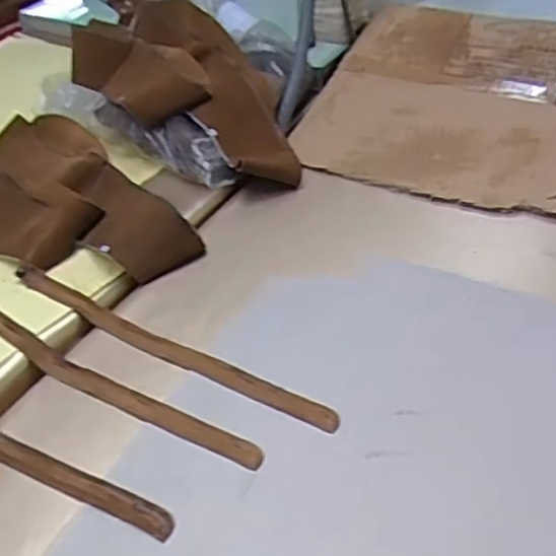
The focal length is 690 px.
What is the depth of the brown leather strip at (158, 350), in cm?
55.3
